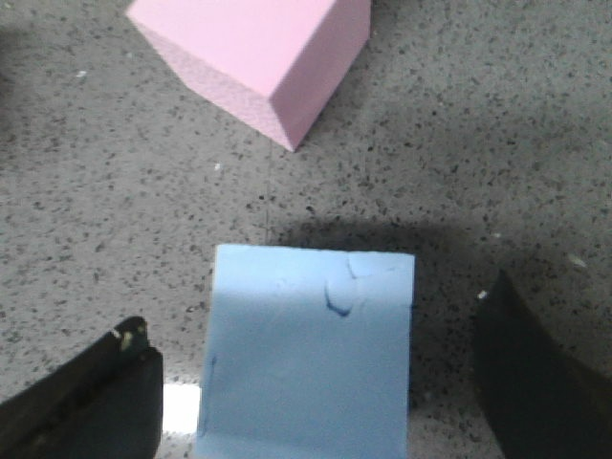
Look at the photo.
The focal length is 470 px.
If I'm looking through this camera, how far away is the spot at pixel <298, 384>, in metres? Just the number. 0.133
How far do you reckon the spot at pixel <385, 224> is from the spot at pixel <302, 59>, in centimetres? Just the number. 7.7
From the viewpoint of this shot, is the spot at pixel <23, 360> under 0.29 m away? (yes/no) yes
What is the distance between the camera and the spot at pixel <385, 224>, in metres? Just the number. 0.197
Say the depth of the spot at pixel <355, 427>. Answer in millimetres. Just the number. 129
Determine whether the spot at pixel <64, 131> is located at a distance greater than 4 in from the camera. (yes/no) yes
